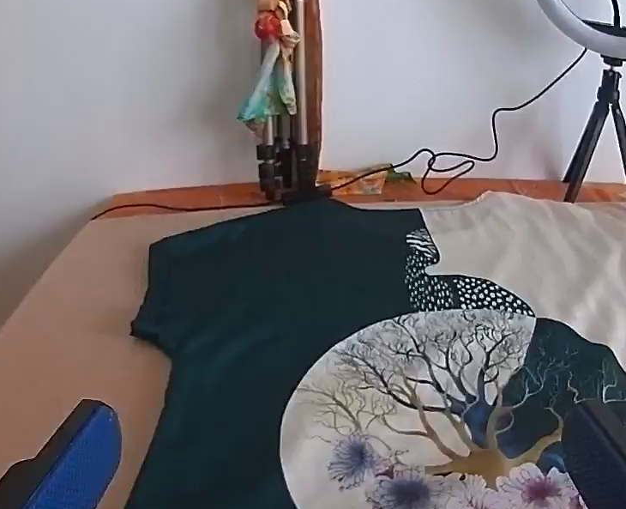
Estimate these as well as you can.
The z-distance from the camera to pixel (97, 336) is 479 millimetres.
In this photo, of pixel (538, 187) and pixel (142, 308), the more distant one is pixel (538, 187).
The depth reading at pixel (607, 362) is 393 millimetres.
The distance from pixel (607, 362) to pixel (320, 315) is 263 millimetres.
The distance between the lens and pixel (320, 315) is 482 millimetres.
